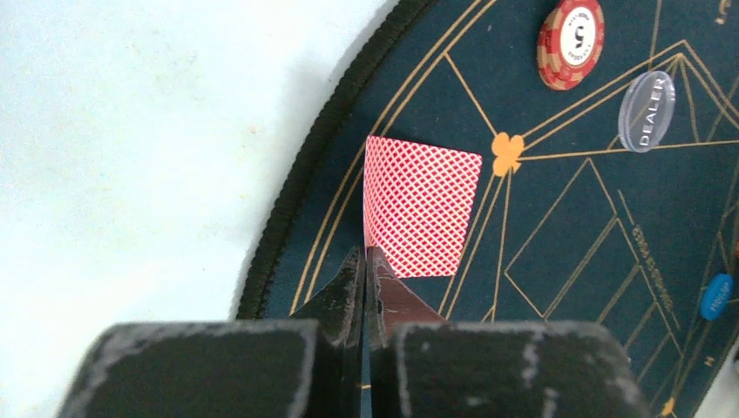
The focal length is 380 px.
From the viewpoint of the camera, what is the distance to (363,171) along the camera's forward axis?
0.154m

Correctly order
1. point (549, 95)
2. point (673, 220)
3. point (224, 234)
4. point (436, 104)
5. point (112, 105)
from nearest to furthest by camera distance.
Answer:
point (112, 105), point (224, 234), point (436, 104), point (549, 95), point (673, 220)

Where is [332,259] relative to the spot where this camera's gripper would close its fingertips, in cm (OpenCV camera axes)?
(-1.4, 0.3, 0.9)

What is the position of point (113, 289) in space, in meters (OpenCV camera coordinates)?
(-0.087, 0.027, 0.124)

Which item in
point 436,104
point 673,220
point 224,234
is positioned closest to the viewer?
point 224,234

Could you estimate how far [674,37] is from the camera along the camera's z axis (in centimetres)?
23.5

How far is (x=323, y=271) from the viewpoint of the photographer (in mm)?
157

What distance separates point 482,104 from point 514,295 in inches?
4.60

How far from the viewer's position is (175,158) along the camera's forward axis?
0.123 metres

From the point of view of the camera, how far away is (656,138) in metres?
0.245

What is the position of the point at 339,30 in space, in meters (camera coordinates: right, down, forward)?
(-0.012, -0.067, 0.139)

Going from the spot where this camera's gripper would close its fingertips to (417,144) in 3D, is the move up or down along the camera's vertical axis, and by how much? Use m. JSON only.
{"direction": "up", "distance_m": 0.046}

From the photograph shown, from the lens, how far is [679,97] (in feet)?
0.837

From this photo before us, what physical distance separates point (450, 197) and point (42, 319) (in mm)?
158

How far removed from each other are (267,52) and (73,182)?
0.073 metres

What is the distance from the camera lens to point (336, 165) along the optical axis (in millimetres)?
148

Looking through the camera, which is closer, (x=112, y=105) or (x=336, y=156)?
(x=112, y=105)

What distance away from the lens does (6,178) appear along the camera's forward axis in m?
0.105

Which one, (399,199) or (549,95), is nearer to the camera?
(399,199)

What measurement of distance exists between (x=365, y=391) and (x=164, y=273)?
10.9 centimetres

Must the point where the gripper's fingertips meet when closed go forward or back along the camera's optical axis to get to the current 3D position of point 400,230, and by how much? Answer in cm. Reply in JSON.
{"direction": "forward", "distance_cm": 1.9}

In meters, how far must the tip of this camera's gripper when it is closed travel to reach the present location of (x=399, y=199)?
0.030

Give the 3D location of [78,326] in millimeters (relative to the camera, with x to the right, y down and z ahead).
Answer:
(-97, 38, 122)

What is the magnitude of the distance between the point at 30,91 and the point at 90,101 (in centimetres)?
1.3

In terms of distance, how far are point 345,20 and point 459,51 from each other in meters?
0.053

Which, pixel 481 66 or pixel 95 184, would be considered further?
pixel 481 66

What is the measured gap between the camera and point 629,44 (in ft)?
0.708
